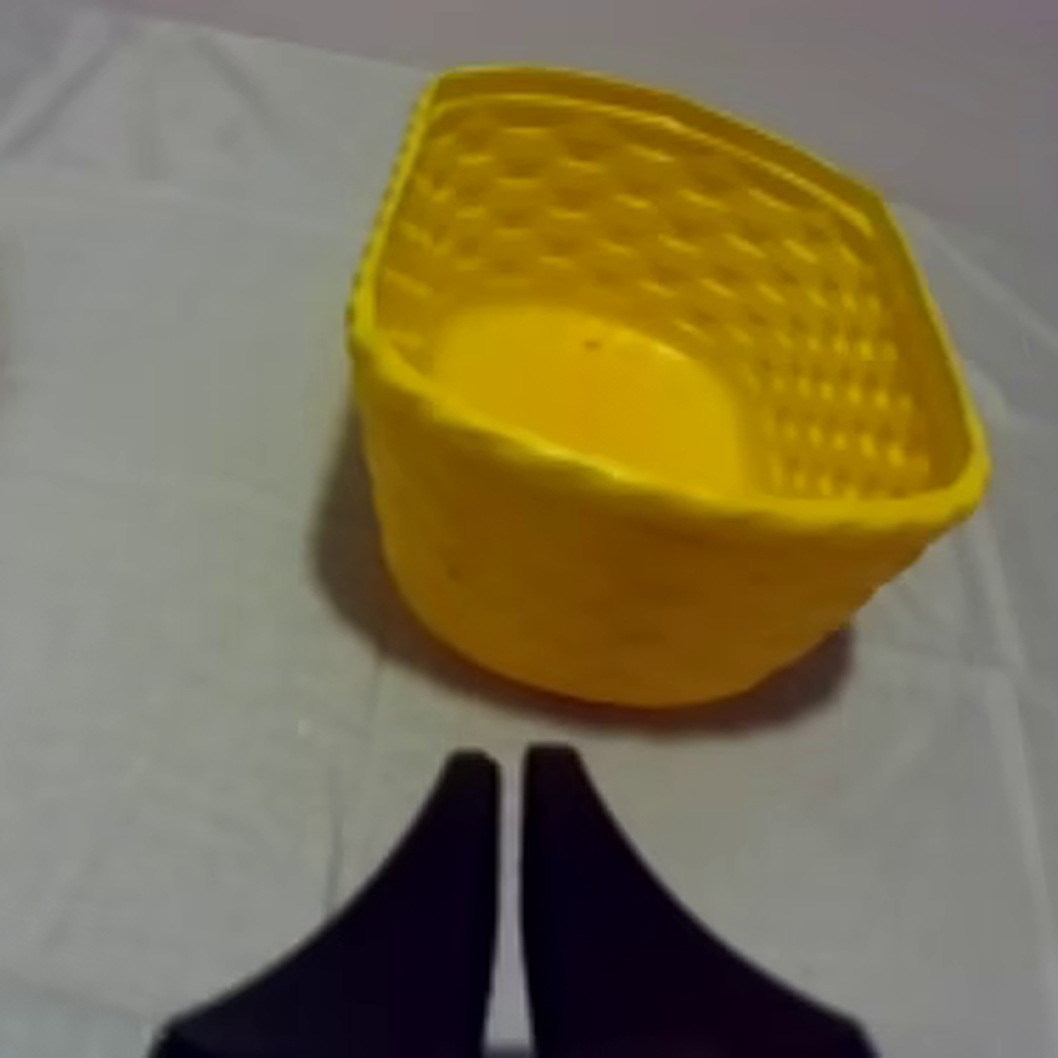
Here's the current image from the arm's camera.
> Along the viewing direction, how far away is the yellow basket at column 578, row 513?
252 mm
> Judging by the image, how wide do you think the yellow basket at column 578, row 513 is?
164 mm
